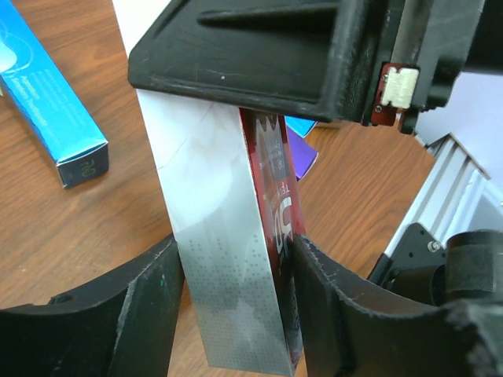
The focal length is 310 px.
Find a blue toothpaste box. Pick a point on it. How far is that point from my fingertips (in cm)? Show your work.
Where the fingertips would meet: at (239, 241), depth ≈ 14.8 cm
Blue toothpaste box: at (32, 80), depth ≈ 22.8 cm
Forward = object depth - fingertip depth = 22.8 - 14.8 = 8.0 cm
Right of the fingertips ≈ -16.0 cm
Down from the fingertips ≈ -10.8 cm
Distance = √(forward² + right² + down²) = √(8.0² + (-16.0)² + (-10.8)²) = 20.9 cm
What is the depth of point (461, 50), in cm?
6.7
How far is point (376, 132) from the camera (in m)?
0.434
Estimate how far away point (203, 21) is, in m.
0.091
